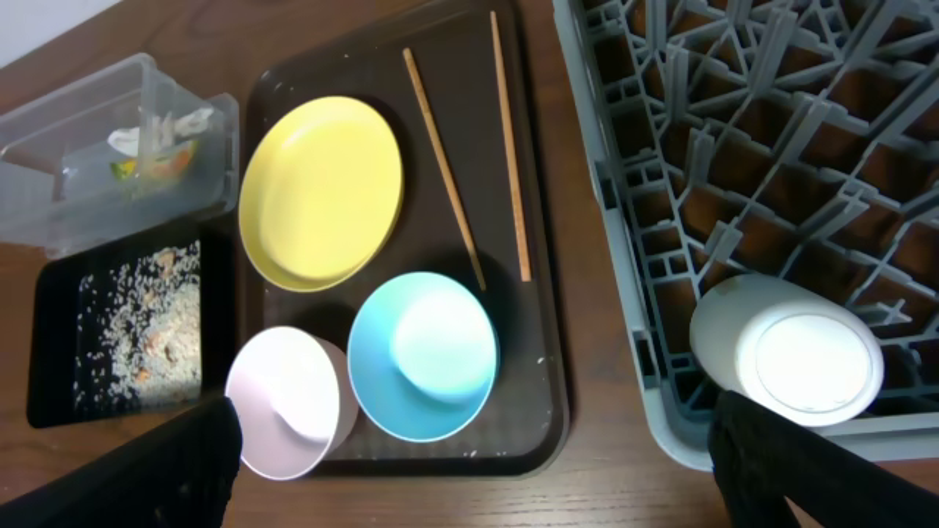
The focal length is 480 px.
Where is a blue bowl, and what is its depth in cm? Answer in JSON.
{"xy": [421, 338], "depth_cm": 38.4}
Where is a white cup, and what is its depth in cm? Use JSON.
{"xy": [288, 387], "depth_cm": 42.5}
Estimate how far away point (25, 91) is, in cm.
71.2
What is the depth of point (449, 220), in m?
0.397
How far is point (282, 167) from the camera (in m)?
0.474
